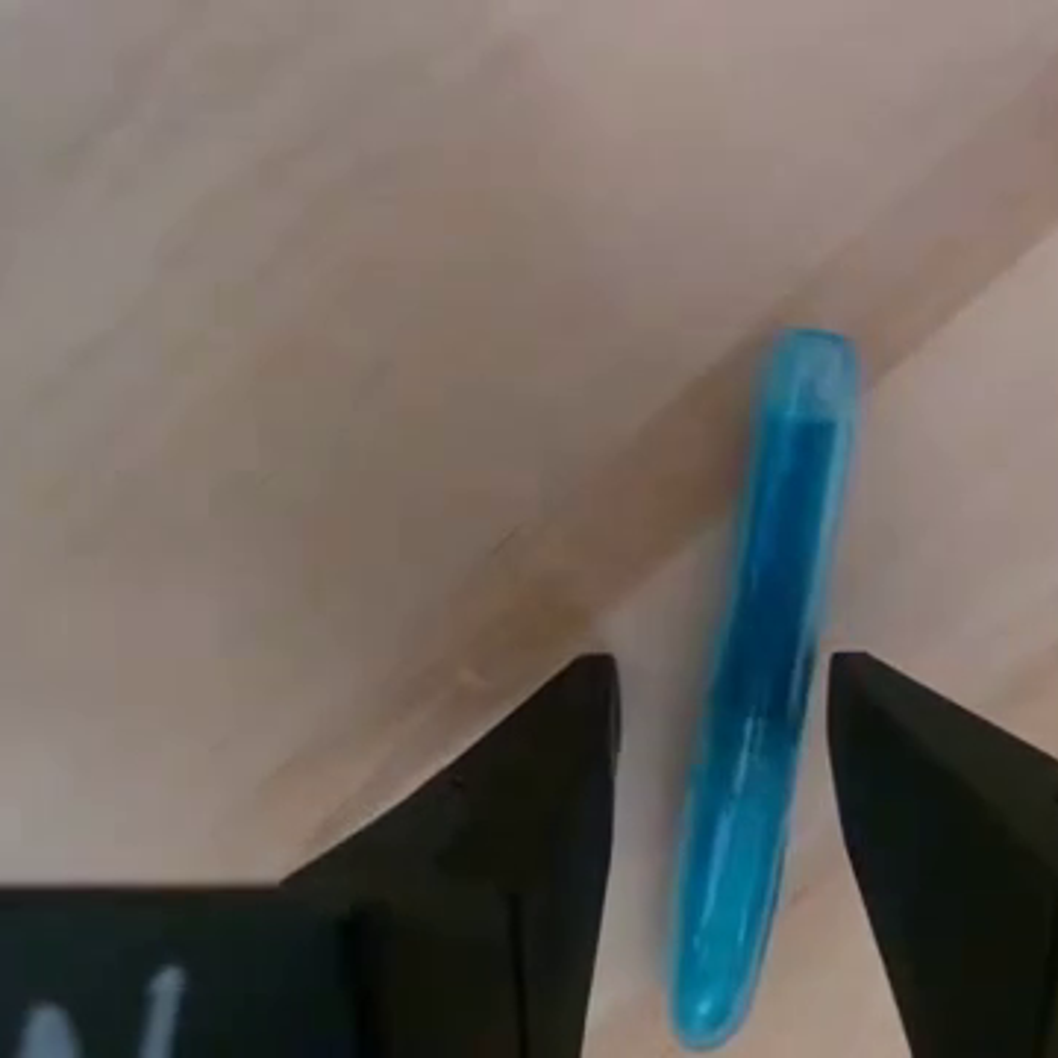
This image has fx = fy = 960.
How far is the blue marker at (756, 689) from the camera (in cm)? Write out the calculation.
Real size ≈ 1.2 cm
Opposite edges: (705, 681), (809, 699)
Apparent size = √((809 − 705)² + (699 − 681)²) = 106 px
Depth = focal length × real size ÷ apparent size = 960 × 1.2 ÷ 106 = 10.9 cm
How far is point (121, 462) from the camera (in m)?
0.086
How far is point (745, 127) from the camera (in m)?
0.089
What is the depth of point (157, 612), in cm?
9.2
